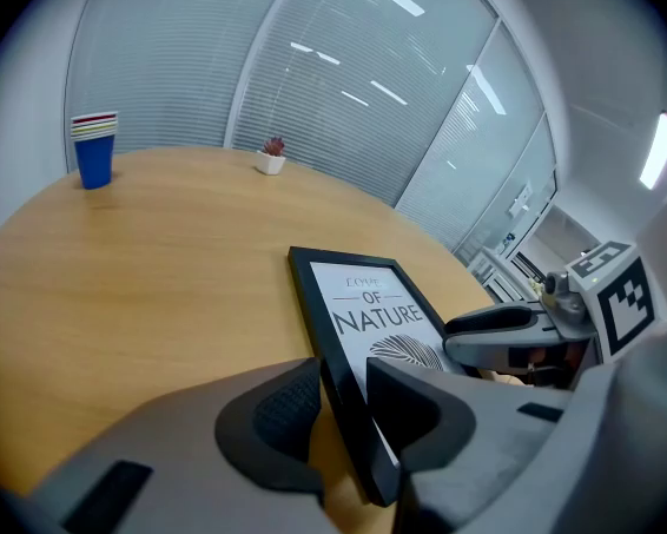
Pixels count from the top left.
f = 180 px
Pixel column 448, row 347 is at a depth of 139 mm.
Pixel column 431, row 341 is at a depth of 153 mm.
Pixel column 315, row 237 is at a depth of 231 mm.
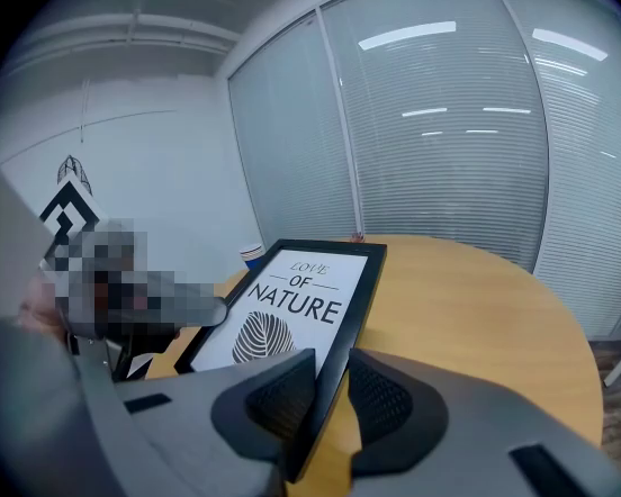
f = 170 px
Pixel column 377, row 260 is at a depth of 146 mm.
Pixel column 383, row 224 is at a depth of 970 mm.
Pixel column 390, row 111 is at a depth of 701 mm.
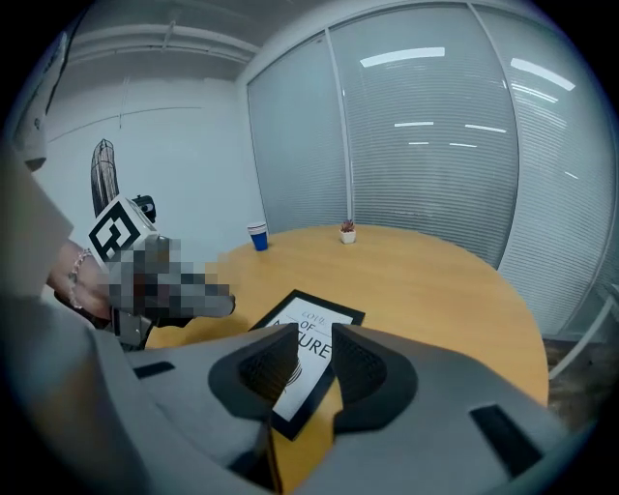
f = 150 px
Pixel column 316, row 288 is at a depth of 319 mm.
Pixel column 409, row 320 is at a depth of 209 mm.
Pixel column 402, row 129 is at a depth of 620 mm.
